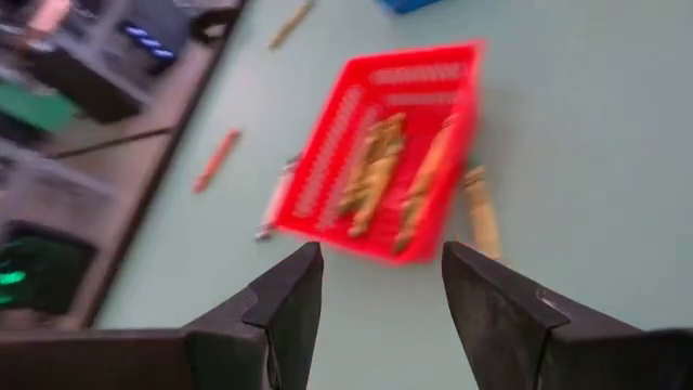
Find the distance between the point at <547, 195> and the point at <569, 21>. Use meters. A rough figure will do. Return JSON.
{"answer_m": 0.16}
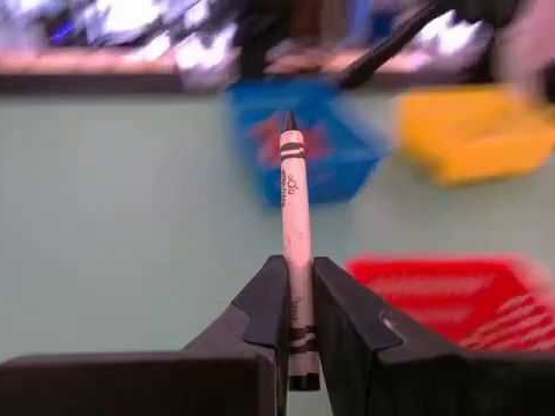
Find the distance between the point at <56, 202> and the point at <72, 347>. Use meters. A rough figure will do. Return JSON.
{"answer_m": 0.16}
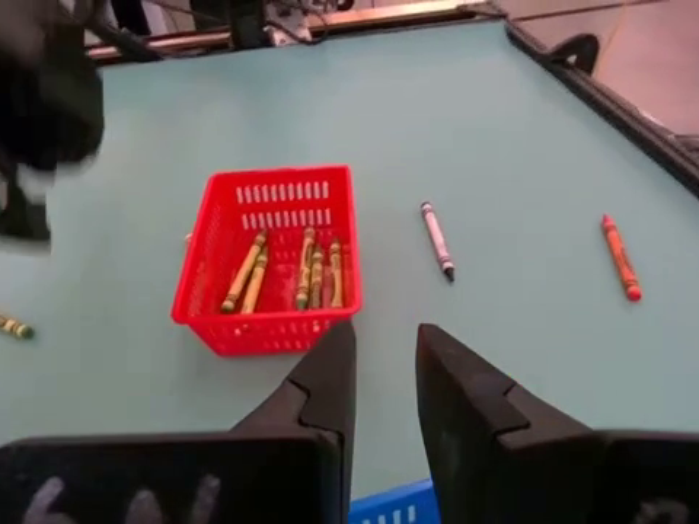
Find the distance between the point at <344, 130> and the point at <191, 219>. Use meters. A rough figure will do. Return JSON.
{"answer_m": 0.20}
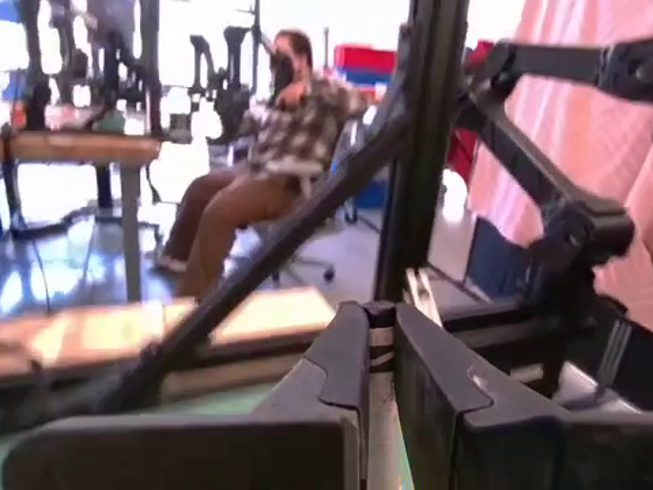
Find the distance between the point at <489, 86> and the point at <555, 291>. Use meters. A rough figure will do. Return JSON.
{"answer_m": 0.25}
